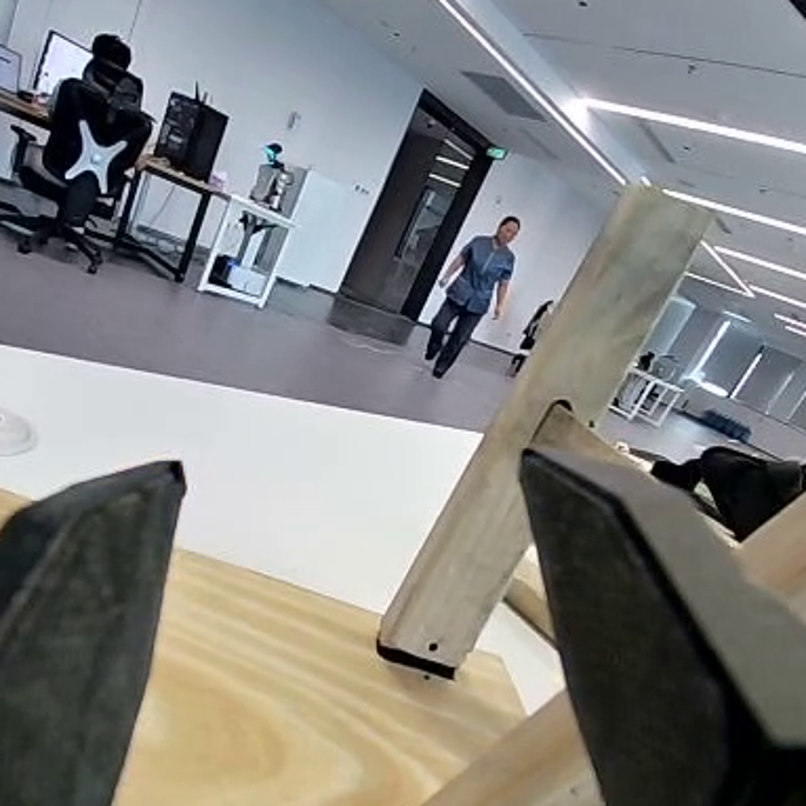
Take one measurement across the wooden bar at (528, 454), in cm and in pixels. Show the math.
True size ≈ 20.8 cm
Opposite edges: (412, 662), (671, 198)
Size in the image = √((671 - 412)² + (662 - 198)²) = 531 px
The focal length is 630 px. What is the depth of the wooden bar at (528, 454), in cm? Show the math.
Depth = focal length · true size / size in the image = 630 · 20.8 / 531 = 24.7 cm
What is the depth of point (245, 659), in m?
0.240
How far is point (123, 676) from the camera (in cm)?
7.8
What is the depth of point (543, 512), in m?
0.089
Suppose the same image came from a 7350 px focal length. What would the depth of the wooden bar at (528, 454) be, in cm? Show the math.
Depth = focal length · true size / size in the image = 7350 · 20.8 / 531 = 287.9 cm
